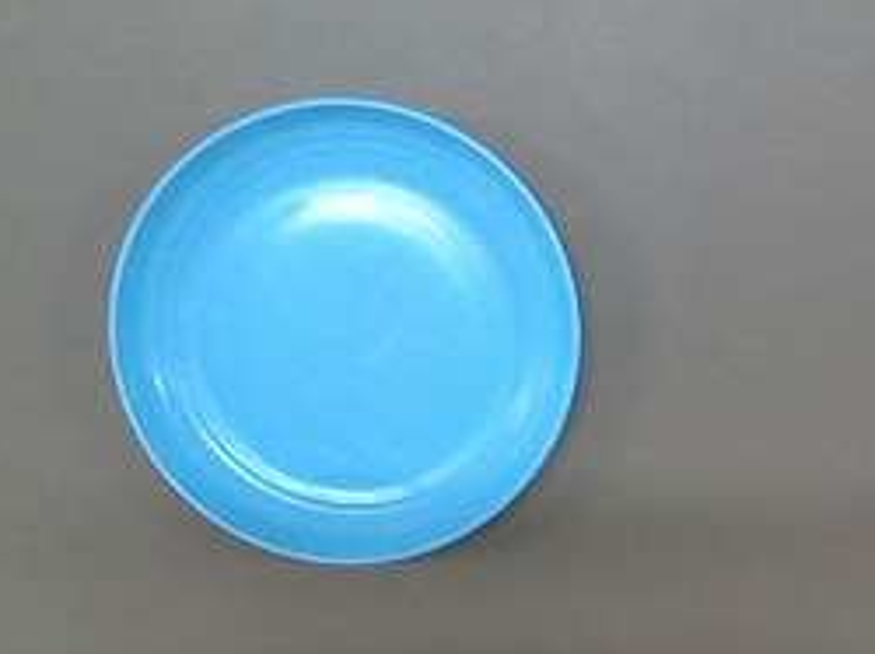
To pick up the blue plate seen at (344, 323), how wide is it across? Answer in millimetres.
Looks like 196 mm.

Camera-to-blue plate seen at (344, 323) range? Answer in millimetres.
About 590 mm.

